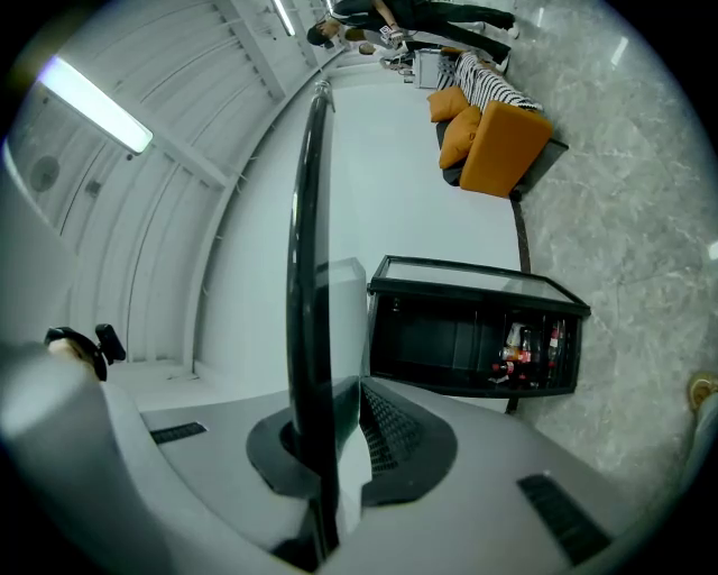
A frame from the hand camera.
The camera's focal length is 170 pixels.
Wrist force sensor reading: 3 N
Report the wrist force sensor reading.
3 N
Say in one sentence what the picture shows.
It shows a sideways fisheye view of a white-walled room with an open black drinks cooler, an orange sofa and a few people in the background.
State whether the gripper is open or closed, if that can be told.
It can't be told clearly from this view.
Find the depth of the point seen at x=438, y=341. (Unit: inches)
32.5
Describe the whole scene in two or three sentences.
A fisheye view, turned on its side, shows a bright room with white walls, a ribbed white ceiling with strip lights and a grey marbled floor. A black-framed cooler with a glass door holds some bottles, and beyond it are an orange sofa with orange cushions and a black-and-white striped cloth, with people near the far end of the room. Grey and black parts of the device carrying the camera fill the near edge of the view.
